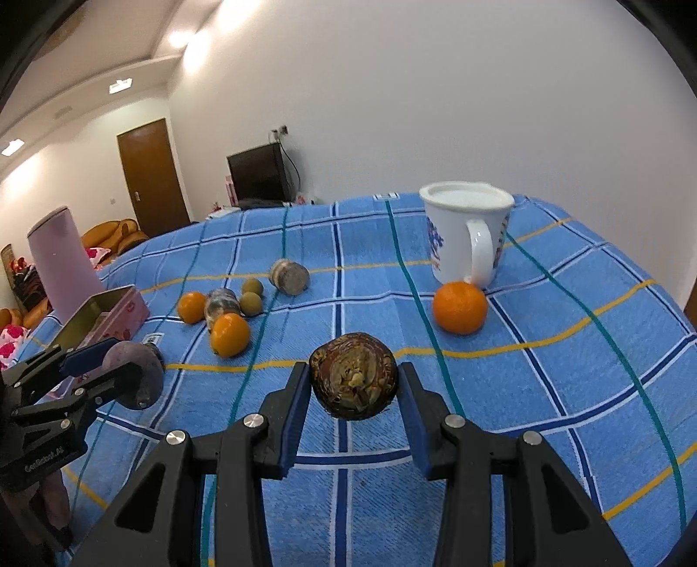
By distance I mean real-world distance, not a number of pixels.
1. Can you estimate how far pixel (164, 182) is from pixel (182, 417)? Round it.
About 4.58 m.
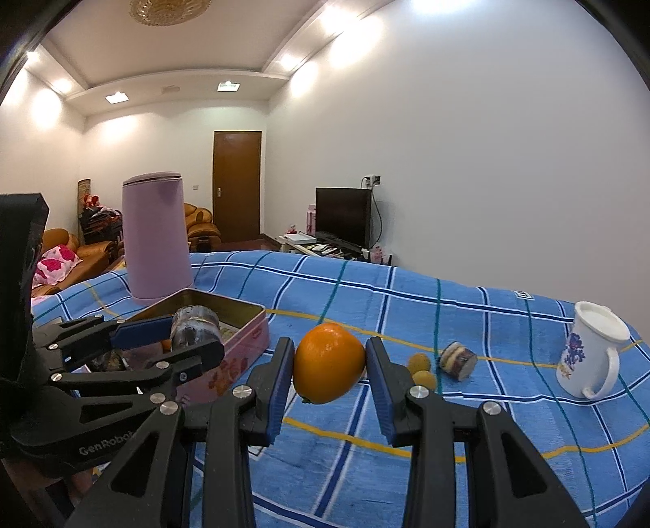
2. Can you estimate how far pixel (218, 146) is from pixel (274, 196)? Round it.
About 1.45 m.
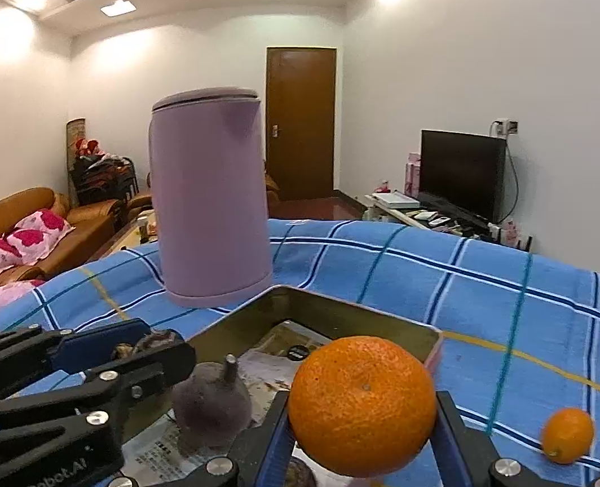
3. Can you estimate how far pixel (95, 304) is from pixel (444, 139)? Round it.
About 1.97 m.
